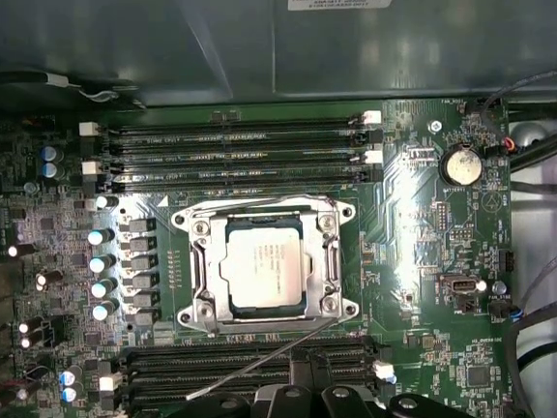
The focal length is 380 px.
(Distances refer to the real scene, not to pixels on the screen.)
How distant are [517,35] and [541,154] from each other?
11.7 centimetres

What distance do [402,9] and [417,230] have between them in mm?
133

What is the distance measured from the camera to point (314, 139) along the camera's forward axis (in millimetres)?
211

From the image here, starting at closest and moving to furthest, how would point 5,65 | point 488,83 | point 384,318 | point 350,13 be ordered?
point 350,13, point 5,65, point 488,83, point 384,318

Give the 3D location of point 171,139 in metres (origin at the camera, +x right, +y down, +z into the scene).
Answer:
(-0.059, -0.038, 0.213)

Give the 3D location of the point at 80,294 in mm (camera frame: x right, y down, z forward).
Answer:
(-112, 48, 217)

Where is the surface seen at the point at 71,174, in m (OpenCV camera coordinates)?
(-0.116, -0.019, 0.215)

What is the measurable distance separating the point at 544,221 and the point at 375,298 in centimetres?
12.0

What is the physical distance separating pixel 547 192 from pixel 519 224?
0.088 feet

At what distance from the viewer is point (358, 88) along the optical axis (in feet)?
0.65

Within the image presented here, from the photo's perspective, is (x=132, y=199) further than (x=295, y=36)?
Yes

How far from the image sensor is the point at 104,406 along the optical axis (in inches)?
7.91

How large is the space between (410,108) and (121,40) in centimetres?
15.3

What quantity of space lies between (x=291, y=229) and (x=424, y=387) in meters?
0.12

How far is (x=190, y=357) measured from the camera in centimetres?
21.6

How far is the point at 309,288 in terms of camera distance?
0.689 feet

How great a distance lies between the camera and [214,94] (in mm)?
202

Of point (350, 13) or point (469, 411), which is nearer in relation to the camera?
point (350, 13)

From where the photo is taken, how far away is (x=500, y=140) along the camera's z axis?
21.5 cm

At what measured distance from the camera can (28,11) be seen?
4.47 inches

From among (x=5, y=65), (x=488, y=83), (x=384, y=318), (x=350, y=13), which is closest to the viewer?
(x=350, y=13)

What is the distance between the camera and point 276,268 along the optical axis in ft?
0.69
